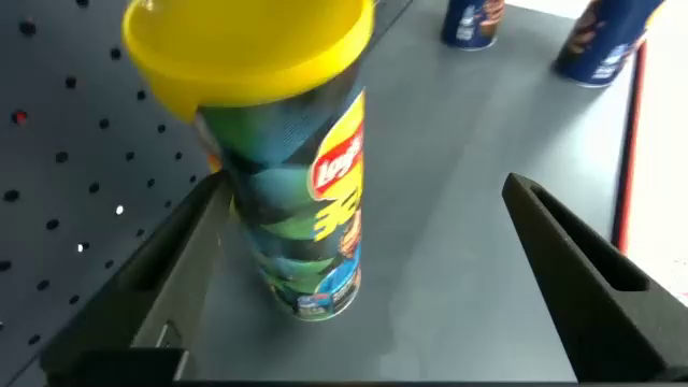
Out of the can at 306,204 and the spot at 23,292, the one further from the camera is the spot at 23,292.
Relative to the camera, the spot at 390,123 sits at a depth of 13.8 inches.
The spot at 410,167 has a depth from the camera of 12.4 inches.
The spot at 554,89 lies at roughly 14.4 inches from the camera.
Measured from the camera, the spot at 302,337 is 9.3 inches away.
